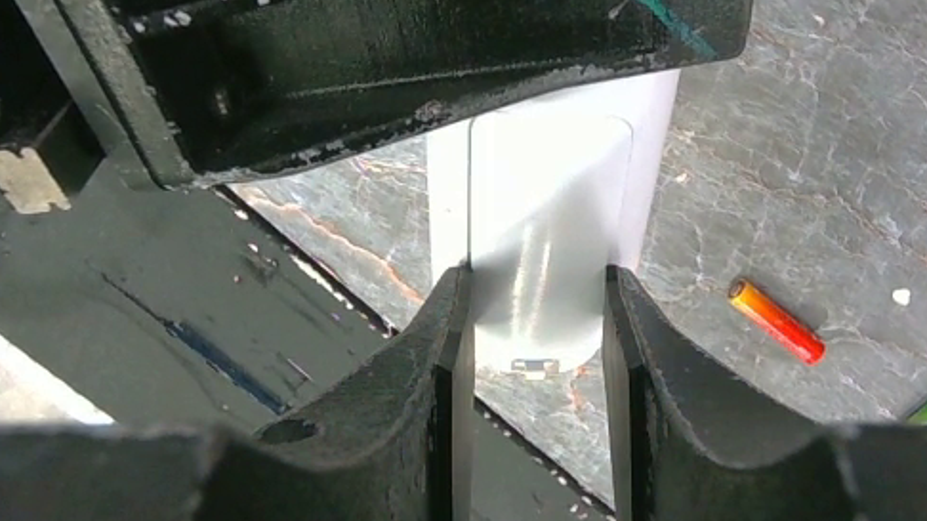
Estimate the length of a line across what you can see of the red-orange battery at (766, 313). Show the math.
Actual size ≈ 4.3 cm
Edges: (733, 286), (820, 358)
Size in the image = √((820 - 733)² + (358 - 286)²) = 113 px
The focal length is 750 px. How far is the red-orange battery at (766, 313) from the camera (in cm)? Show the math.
Depth = focal length × actual size / size in the image = 750 × 4.3 / 113 = 28.5 cm
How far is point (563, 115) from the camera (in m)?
0.128
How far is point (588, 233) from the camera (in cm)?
14.1
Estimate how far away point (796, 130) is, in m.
0.271
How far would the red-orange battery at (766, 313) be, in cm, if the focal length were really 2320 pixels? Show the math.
Depth = focal length × actual size / size in the image = 2320 × 4.3 / 113 = 88.3 cm
